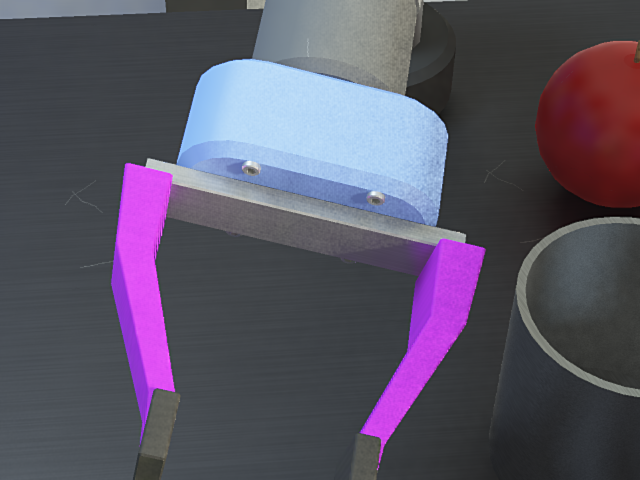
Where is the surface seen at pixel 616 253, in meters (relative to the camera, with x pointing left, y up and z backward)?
(-0.105, -0.005, -0.435)

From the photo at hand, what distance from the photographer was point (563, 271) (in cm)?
43.5

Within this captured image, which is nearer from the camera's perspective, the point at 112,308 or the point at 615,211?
the point at 112,308

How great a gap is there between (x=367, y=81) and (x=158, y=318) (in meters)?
0.091

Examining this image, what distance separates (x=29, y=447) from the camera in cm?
45.4

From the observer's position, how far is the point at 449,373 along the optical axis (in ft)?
1.581

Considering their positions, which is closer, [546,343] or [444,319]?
[444,319]

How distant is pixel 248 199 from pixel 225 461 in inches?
6.15

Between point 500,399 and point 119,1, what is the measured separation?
177.1 centimetres

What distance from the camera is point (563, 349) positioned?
470 mm

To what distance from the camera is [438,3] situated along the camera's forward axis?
66.5cm

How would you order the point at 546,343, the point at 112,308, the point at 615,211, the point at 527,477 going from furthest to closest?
the point at 615,211, the point at 112,308, the point at 527,477, the point at 546,343

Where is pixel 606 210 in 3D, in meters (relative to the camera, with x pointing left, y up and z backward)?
(-0.129, 0.013, -0.550)

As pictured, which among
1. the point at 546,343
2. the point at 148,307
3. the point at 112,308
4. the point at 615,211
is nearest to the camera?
the point at 148,307

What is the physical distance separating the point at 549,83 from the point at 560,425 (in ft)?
0.628

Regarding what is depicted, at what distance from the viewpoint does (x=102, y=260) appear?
523mm

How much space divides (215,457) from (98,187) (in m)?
0.160

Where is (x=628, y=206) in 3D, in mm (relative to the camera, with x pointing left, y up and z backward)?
(-134, 15, -532)

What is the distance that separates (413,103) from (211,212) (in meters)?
0.063

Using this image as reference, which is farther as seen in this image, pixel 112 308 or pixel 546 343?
pixel 112 308

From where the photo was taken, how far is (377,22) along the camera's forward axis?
0.349 metres

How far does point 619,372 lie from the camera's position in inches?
18.80

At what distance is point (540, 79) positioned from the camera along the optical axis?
618mm
